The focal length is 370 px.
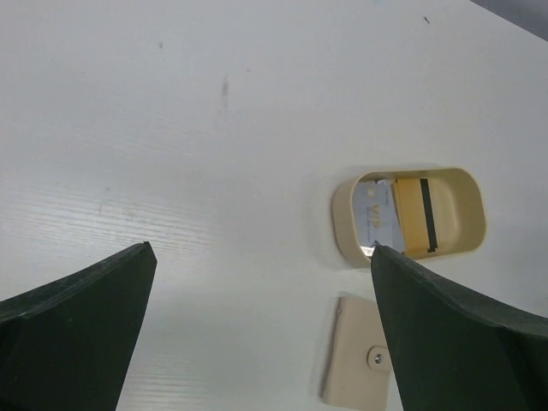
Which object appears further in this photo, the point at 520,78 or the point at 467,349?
the point at 520,78

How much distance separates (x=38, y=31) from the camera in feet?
1.070

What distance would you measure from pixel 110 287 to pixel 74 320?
20 mm

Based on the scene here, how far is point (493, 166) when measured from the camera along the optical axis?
0.522 metres

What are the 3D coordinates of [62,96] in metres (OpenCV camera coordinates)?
(-0.185, -0.096, 0.325)

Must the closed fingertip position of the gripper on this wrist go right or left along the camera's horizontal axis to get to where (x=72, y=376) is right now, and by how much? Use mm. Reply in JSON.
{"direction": "left", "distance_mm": 46}

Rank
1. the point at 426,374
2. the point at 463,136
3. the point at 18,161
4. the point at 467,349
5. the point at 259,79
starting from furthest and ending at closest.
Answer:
1. the point at 463,136
2. the point at 259,79
3. the point at 18,161
4. the point at 426,374
5. the point at 467,349

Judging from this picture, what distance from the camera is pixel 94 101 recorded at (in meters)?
0.334

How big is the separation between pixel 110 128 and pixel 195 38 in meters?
0.131

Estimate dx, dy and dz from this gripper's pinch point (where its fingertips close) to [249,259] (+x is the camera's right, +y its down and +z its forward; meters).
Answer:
(-0.020, 0.035, 0.215)

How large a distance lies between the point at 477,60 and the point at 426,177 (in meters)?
0.232

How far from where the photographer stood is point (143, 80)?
13.95 inches

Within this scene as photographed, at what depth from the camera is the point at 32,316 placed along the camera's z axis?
7.7 centimetres

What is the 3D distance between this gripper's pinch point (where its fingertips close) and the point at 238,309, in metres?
0.220

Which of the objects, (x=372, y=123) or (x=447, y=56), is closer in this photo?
(x=372, y=123)

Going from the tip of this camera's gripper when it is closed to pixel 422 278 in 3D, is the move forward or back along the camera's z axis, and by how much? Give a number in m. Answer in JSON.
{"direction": "back", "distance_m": 0.045}

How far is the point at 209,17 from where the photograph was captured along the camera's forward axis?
0.392 metres

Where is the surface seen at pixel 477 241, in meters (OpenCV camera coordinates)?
(0.241, 0.042, 0.436)

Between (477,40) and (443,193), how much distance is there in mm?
265

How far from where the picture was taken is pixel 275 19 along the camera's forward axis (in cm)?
42.3

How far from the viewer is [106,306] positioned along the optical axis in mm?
108

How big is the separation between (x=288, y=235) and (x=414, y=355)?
28.3 cm

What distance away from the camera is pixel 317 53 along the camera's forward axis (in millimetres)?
438

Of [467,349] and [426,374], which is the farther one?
[426,374]

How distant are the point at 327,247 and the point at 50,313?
336 millimetres

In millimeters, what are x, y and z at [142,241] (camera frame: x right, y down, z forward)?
(-117, 32, 330)

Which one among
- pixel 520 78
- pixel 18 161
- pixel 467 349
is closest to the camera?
pixel 467 349
